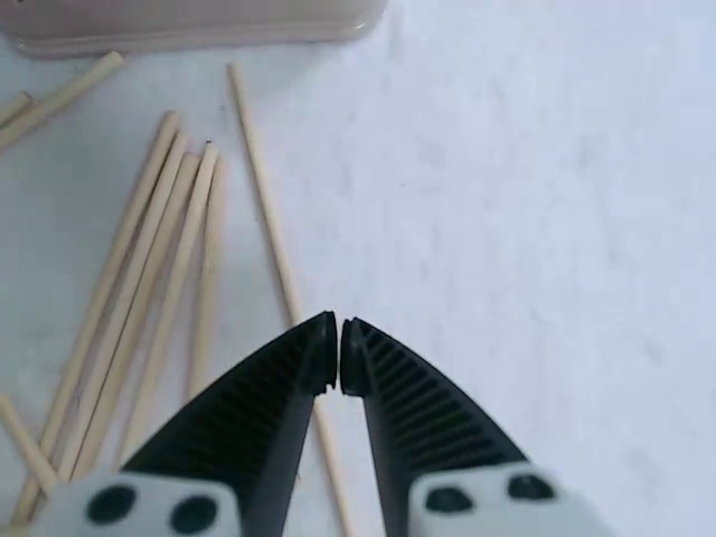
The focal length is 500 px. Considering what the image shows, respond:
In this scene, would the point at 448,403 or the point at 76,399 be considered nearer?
the point at 448,403

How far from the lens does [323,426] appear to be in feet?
0.578

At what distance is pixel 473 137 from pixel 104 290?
14.3cm

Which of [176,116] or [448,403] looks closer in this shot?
[448,403]

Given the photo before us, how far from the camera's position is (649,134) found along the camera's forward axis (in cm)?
18.7

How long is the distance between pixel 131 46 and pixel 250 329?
0.362 ft

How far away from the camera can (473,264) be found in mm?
182

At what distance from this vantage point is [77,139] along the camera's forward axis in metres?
0.185

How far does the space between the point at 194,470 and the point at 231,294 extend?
4.07 inches

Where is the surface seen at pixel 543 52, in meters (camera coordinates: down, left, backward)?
(-0.081, -0.065, -0.189)

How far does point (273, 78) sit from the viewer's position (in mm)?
187

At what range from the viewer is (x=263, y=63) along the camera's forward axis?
0.187m

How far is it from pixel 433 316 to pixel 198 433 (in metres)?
0.105

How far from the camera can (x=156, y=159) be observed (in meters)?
0.183

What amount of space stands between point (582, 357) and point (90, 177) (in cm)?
18.8

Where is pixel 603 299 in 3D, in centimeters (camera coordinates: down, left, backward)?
(1.1, -8.4, -18.1)

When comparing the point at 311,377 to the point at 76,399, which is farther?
the point at 76,399

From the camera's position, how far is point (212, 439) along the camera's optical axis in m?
0.089

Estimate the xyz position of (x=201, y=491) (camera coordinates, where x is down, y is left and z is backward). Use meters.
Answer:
(0.033, 0.025, -0.075)

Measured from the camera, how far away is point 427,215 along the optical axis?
0.602ft

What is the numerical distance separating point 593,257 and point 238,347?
0.131 m
